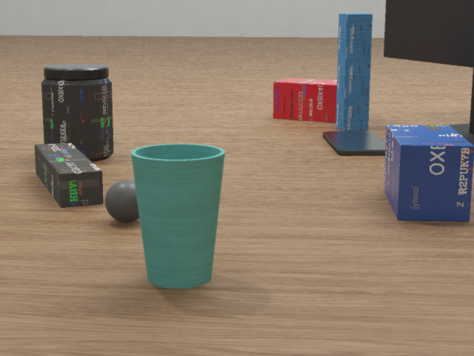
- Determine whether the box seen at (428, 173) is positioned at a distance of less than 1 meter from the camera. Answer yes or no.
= yes
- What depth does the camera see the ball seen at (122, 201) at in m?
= 0.76
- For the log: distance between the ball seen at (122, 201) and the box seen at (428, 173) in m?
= 0.28
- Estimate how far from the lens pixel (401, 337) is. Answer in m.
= 0.52
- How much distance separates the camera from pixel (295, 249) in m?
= 0.70
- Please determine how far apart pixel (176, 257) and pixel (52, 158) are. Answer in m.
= 0.35
